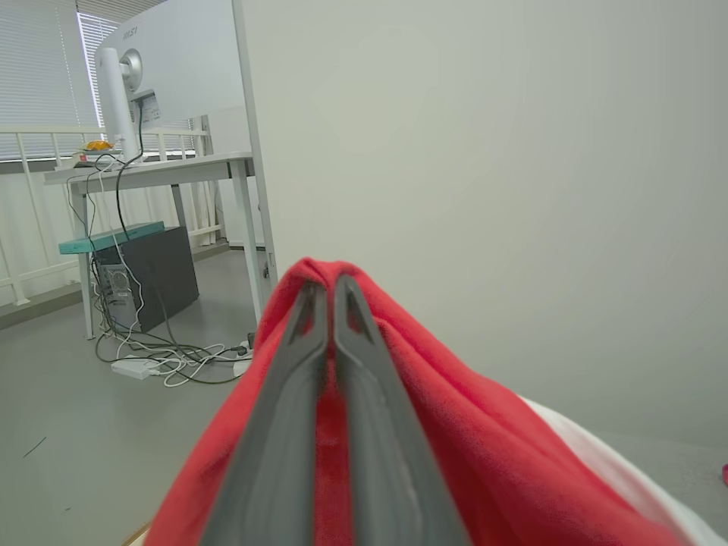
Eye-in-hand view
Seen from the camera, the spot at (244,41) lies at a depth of 77.0cm.
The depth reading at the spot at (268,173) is 84.5cm.
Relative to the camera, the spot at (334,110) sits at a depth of 74.2cm.
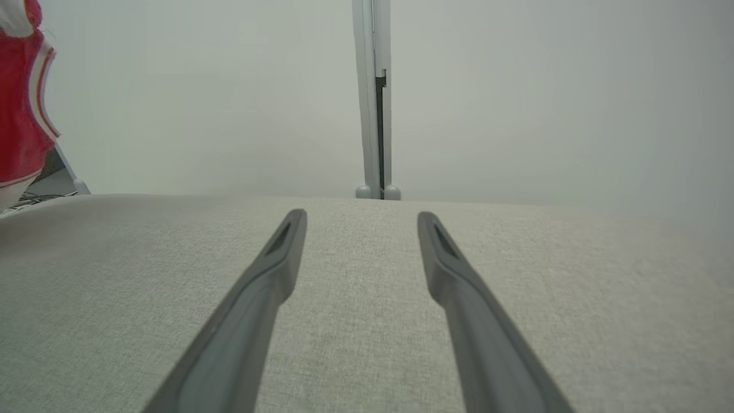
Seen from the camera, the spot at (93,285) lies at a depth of 25.3cm.
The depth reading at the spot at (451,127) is 57.3cm.
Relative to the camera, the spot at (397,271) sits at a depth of 24.7cm.
